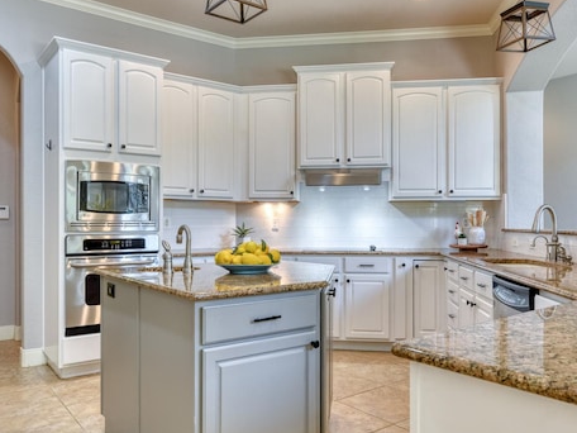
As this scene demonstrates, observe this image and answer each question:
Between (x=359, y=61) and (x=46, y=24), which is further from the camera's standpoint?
(x=359, y=61)

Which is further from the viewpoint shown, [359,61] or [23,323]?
[359,61]

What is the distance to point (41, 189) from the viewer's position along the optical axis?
12.2ft

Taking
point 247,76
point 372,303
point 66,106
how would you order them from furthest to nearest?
1. point 247,76
2. point 372,303
3. point 66,106

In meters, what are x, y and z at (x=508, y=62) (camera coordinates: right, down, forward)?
(1.93, -1.36, 4.26)

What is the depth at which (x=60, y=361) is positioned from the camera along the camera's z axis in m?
3.35

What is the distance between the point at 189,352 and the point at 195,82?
321cm

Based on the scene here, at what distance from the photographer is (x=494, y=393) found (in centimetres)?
84

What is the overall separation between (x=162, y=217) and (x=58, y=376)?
1475 millimetres

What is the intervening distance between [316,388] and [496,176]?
314cm

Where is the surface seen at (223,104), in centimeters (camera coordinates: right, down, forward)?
(-63, -108, 455)

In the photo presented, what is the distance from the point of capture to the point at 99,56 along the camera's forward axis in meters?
3.57

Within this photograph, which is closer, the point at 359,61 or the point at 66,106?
the point at 66,106

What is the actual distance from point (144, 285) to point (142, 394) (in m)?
0.51

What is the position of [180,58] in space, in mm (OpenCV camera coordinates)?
(-1068, -1550, 4646)

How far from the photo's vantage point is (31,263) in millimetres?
3662

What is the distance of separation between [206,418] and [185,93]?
327 cm

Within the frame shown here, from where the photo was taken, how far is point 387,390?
3228 mm

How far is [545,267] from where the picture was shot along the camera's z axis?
294cm

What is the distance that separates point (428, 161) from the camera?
175 inches

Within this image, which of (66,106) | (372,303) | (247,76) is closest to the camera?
(66,106)

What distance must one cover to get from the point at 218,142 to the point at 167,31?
3.91ft

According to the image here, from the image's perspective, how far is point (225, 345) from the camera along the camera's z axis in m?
1.77
